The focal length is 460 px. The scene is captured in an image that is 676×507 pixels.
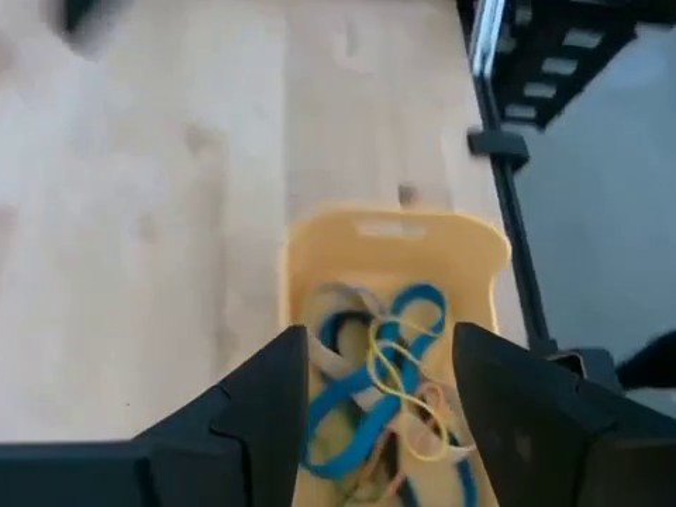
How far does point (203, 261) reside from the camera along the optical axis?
0.327 m

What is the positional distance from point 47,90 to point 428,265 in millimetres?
328

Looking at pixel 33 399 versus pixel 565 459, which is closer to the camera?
pixel 565 459

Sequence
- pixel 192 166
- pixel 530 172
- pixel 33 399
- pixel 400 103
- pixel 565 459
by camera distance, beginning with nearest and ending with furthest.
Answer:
1. pixel 565 459
2. pixel 33 399
3. pixel 192 166
4. pixel 400 103
5. pixel 530 172

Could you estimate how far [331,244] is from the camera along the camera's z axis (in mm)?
301

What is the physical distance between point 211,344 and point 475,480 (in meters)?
0.190

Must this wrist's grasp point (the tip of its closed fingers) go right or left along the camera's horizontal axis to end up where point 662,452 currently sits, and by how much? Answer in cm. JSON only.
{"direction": "right", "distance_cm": 2.4}

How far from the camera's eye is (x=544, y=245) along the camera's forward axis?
1.401 metres

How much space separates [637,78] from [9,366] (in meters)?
2.221

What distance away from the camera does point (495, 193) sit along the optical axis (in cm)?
40.2

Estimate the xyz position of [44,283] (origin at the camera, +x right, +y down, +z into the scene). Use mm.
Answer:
(-195, 20, 299)

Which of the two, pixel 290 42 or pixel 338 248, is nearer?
pixel 338 248

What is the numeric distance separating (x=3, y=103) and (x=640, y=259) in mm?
1654

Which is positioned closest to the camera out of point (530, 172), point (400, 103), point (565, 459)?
point (565, 459)

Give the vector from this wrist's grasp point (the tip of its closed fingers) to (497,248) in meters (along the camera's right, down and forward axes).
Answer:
(0.092, -0.023, 0.181)

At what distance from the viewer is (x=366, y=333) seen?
32.3cm

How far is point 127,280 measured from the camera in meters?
0.311

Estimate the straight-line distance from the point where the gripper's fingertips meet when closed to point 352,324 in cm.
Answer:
21.6

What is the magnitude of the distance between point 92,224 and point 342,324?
19.1 centimetres

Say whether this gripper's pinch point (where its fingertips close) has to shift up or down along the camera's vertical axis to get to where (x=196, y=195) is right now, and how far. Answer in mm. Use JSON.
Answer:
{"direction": "up", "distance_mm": 65}

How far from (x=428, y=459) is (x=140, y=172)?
0.286 meters

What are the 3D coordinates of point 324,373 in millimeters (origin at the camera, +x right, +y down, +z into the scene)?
(-9, 80, 301)

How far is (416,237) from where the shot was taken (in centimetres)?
30.3

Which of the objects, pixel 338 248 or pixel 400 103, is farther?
pixel 400 103

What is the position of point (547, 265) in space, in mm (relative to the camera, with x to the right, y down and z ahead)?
(631, 36, 1374)

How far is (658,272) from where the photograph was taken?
1.444m

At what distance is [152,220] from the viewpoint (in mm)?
332
